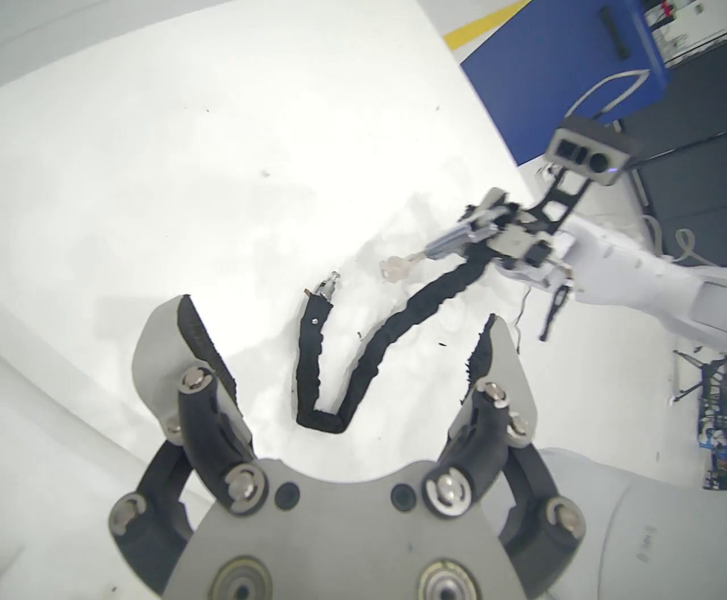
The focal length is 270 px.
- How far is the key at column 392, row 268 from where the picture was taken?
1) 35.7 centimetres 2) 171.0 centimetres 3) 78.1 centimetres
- 1
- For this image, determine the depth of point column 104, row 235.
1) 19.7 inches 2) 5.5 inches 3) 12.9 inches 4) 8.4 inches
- 4
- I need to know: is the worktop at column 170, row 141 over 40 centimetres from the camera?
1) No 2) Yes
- 1
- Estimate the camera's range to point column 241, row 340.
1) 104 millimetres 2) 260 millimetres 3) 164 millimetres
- 2
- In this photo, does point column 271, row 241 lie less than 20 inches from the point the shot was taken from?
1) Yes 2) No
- 1
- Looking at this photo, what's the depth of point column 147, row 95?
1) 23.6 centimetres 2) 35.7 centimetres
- 1
